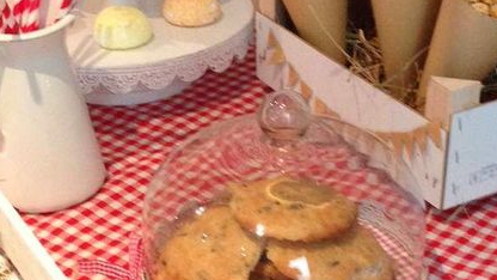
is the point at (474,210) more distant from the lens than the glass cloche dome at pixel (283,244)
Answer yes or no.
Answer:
yes
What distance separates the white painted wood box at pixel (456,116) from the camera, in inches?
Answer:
64.0 in
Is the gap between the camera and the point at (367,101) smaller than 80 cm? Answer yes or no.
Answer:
no
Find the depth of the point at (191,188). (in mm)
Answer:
1612 mm
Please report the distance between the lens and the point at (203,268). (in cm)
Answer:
147.3 cm
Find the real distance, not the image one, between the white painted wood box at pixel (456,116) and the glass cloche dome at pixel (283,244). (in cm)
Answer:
26.8 cm
